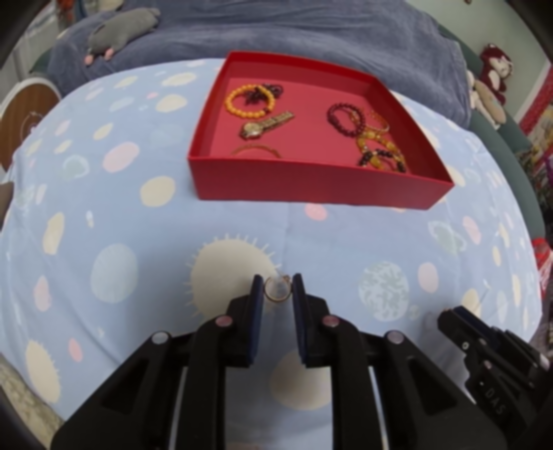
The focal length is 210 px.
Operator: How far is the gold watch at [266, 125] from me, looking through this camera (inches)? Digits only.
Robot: 8.4
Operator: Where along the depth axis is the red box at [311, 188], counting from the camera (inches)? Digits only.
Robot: 6.3
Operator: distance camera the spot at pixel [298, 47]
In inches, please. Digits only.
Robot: 23.4
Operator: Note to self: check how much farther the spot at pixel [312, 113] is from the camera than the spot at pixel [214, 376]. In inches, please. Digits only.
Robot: 8.0
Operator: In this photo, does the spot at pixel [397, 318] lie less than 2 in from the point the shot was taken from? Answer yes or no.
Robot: no
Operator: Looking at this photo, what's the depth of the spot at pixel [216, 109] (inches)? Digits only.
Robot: 7.9
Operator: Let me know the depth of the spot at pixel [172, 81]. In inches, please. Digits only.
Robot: 10.4
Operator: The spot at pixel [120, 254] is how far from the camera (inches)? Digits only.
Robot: 5.2
